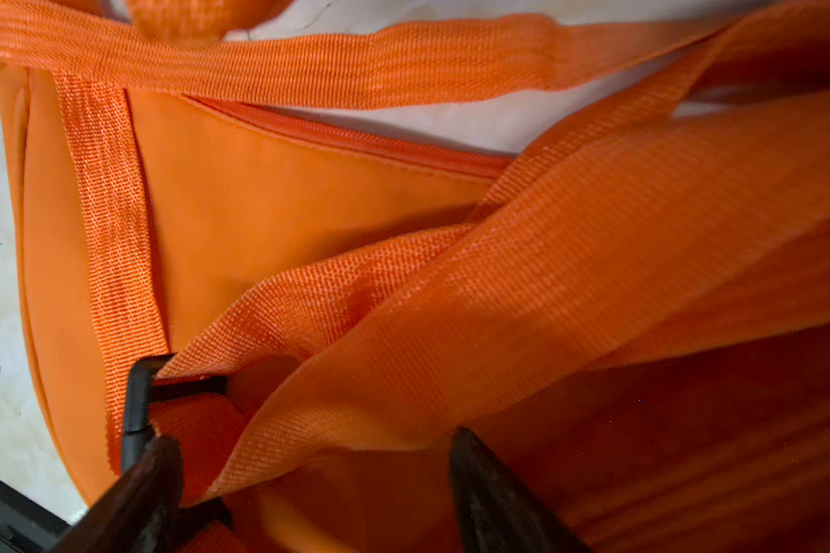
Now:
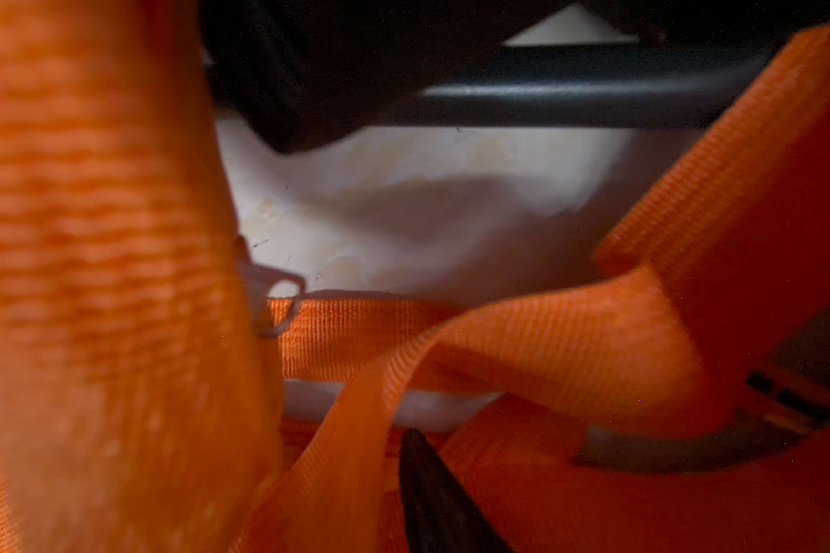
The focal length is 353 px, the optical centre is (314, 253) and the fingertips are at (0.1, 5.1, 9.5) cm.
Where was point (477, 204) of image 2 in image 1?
out of view
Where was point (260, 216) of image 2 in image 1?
out of view
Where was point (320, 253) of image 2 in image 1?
[392, 5]
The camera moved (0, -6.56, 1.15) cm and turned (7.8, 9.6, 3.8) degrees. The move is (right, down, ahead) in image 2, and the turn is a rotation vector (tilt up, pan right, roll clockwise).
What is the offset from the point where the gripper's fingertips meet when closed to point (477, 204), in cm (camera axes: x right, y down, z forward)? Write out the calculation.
Same point in image 1: out of view, so can't triangulate
Depth by eye ~ 11.5 cm
Right of the camera = (x - centre x) * depth / focal length = (477 - 314) * 11.5 / 353 = 5.3 cm
Down from the camera = (y - centre y) * depth / focal length = (204 - 253) * 11.5 / 353 = -1.6 cm
Offset = (right, down, depth) - fingertips = (5.3, -1.6, 11.5) - (0.1, 5.1, 9.5) = (5.2, -6.7, 2.0) cm
Between the fingers? no
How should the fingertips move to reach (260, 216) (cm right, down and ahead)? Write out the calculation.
Same point in image 1: out of view, so can't triangulate
Depth by eye ~ 13.2 cm
Right of the camera = (x - centre x) * depth / focal length = (260 - 314) * 13.2 / 353 = -2.0 cm
Down from the camera = (y - centre y) * depth / focal length = (216 - 253) * 13.2 / 353 = -1.4 cm
Offset = (right, down, depth) - fingertips = (-2.0, -1.4, 13.2) - (0.1, 5.1, 9.5) = (-2.1, -6.5, 3.7) cm
Between the fingers? no
